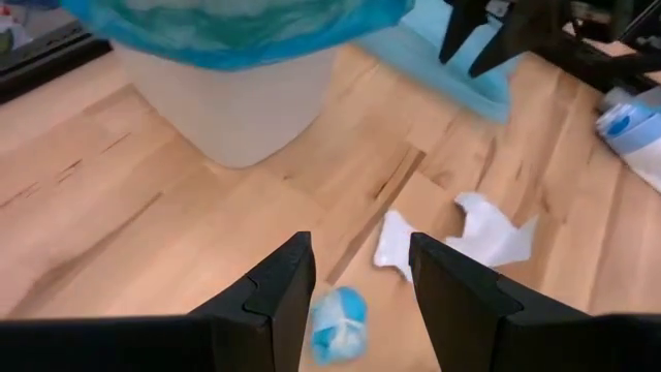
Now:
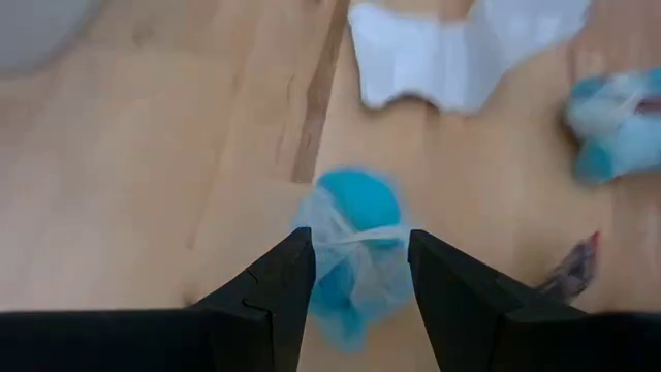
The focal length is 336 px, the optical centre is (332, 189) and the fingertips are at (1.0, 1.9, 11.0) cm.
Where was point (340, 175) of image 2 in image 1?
[348, 291]
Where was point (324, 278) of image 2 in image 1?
[320, 331]
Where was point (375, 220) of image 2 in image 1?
[354, 316]
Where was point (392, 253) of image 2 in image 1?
[356, 333]
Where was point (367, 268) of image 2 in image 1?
[342, 334]
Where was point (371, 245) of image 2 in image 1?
[348, 325]
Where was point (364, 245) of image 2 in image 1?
[345, 324]
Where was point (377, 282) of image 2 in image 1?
[344, 342]
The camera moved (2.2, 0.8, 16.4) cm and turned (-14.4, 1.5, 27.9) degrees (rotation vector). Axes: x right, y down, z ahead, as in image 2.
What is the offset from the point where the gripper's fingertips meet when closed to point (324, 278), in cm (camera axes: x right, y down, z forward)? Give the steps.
Match in image 1: (320, 331)
Lens distortion: small
With the camera's turn undone = (320, 331) rotated by (14.4, -1.5, -27.9) degrees = (356, 234)
Parallax in y = 234 - 278 = -44 px
Pixels from centre = 234 - 189 = 45 px
Depth = (focal length · move down - pixels from centre · move ahead) / parallax = (336 · 0.8 - 45 · 16.4) / (-44) = (268.8 - 738) / (-44) = -469.2 / (-44) = 10.7 cm
Right of the camera = (x - centre x) · depth / focal length = (324 - 332) · 10.7 / 336 = -0.3 cm
Down from the camera = (y - centre y) · depth / focal length = (278 - 189) · 10.7 / 336 = 2.8 cm
Offset = (right, down, depth) - fingertips = (-0.3, 2.8, 10.7) - (1.0, 1.9, 11.0) = (-1.3, 0.9, -0.3) cm
Between the fingers? yes
